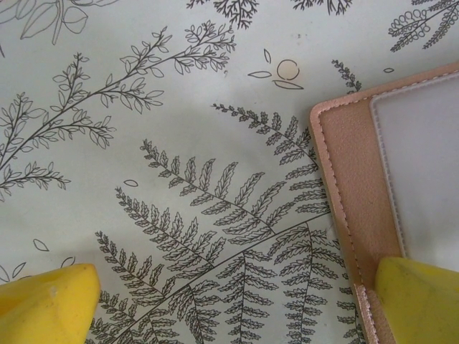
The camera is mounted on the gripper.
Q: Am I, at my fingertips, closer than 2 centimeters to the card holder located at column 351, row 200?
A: Nope
